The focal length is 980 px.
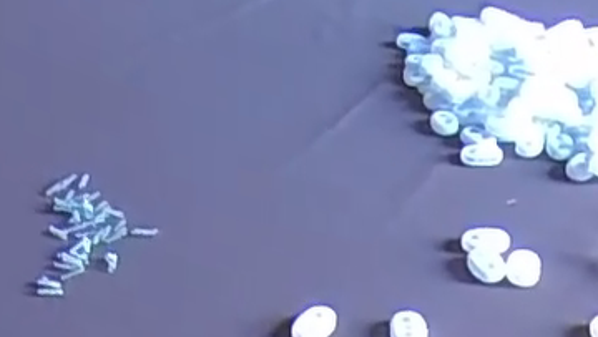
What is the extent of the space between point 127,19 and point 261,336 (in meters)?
0.40

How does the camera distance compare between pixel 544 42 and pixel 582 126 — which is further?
pixel 544 42

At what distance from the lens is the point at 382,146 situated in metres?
0.57

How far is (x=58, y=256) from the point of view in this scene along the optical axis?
0.49 meters

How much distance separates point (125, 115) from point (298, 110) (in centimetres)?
10.7

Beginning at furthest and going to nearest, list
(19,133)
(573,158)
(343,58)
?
(343,58), (19,133), (573,158)

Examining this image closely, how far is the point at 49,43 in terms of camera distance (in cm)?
73.5

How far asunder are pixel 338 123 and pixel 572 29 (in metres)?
0.19

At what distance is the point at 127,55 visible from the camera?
69.7 cm

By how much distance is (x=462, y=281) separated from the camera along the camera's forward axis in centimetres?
45.5

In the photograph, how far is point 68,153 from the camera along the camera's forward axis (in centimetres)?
57.2

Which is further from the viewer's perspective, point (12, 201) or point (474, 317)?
point (12, 201)

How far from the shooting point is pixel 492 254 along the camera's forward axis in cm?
46.1

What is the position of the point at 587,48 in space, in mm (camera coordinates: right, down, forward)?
(192, -80, 650)

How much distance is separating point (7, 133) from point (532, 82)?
326 mm

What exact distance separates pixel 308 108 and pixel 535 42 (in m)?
0.16

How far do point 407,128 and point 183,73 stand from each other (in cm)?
16.4

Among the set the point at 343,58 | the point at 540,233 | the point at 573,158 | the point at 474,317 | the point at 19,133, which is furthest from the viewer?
the point at 343,58

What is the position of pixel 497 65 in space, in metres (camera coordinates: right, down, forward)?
(0.126, -0.065, 0.620)

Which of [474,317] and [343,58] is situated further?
[343,58]

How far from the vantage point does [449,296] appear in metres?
0.44

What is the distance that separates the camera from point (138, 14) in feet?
2.53

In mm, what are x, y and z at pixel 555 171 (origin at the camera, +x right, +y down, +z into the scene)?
(140, 2, 532)
